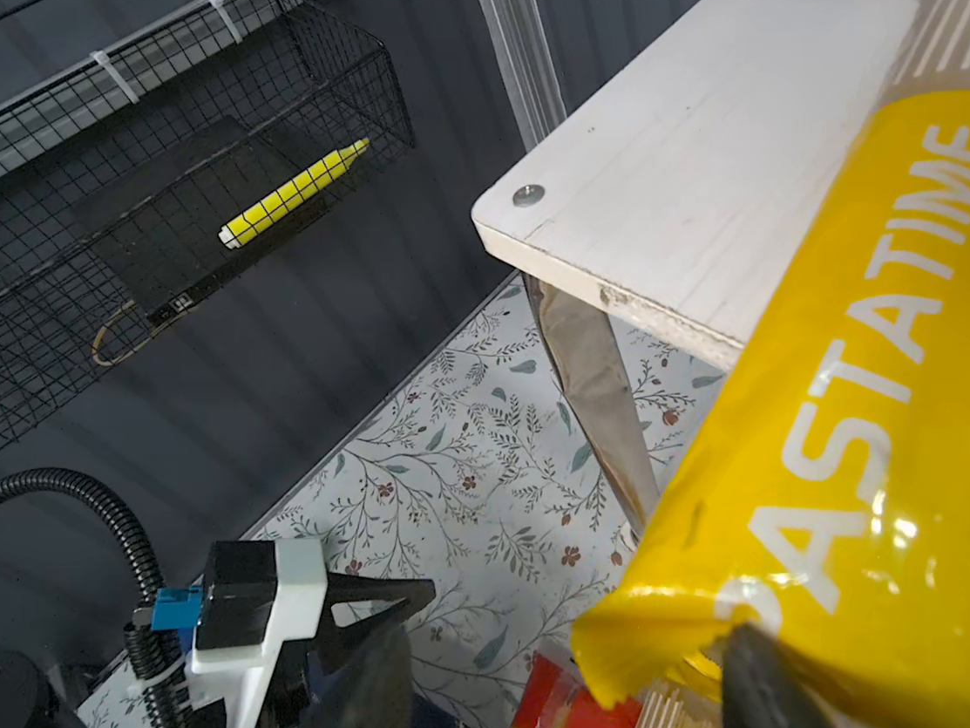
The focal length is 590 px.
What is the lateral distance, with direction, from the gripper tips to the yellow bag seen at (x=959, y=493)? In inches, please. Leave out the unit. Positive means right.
+2.4
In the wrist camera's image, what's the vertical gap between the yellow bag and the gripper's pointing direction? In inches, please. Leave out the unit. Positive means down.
-1.0
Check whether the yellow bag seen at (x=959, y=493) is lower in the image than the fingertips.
no
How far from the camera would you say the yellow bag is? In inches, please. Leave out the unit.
3.6
